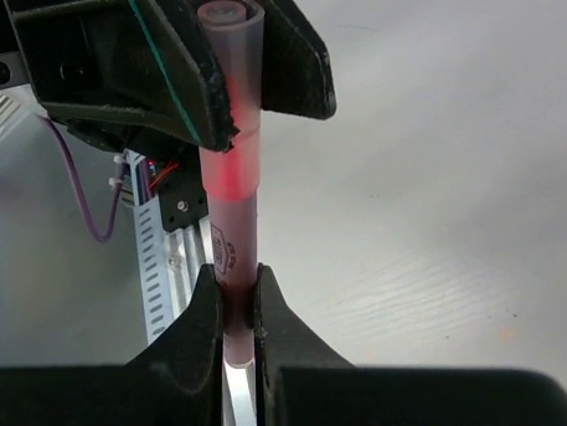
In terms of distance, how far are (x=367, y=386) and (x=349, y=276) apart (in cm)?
32.6

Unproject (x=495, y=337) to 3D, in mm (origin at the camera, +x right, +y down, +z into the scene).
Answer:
(124, 73, 292)

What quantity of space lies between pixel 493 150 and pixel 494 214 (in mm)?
42

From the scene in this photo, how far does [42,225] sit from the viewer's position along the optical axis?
63.4cm

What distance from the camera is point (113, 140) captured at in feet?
1.37

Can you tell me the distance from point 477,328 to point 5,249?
646 millimetres

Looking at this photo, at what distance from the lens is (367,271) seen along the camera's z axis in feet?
1.15

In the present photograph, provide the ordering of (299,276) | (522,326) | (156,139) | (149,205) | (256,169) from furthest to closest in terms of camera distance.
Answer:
(149,205)
(156,139)
(299,276)
(522,326)
(256,169)

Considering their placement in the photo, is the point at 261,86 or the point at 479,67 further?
the point at 479,67

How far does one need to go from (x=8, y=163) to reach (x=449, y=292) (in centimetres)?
71.2

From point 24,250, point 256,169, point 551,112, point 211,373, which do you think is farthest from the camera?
point 24,250

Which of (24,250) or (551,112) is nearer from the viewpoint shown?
(551,112)

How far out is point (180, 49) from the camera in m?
0.07

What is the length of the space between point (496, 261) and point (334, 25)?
0.25 metres

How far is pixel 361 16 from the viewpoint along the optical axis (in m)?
0.41

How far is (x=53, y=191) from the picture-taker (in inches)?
25.15

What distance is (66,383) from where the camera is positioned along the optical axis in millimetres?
34

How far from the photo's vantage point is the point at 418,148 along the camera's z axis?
13.86 inches

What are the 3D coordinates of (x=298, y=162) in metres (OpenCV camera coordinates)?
(0.012, -0.043, 0.412)

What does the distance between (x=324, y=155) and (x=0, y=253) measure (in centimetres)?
54.3

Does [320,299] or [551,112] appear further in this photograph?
[320,299]

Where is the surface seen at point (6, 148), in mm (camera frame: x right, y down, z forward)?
(-457, -107, 766)

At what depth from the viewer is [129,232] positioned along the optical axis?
0.52 m
